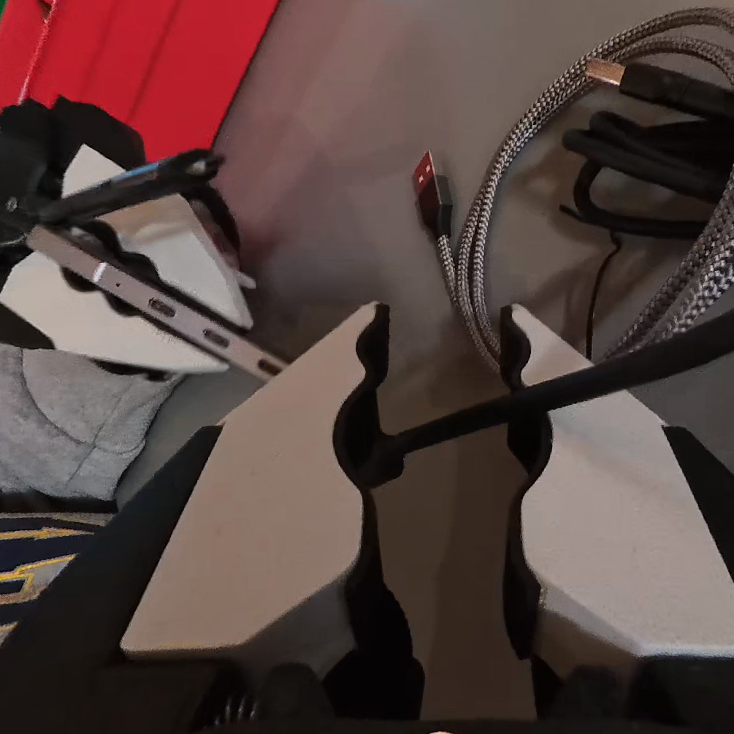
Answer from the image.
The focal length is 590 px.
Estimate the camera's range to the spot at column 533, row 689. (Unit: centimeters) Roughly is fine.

16

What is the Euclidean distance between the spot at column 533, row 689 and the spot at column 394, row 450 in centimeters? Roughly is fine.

9

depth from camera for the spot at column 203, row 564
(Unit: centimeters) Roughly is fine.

8

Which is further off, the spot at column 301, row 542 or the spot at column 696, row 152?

spot at column 696, row 152

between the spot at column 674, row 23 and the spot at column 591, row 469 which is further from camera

spot at column 674, row 23

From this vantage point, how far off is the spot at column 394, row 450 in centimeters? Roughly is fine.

13

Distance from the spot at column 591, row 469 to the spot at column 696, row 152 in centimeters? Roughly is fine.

10

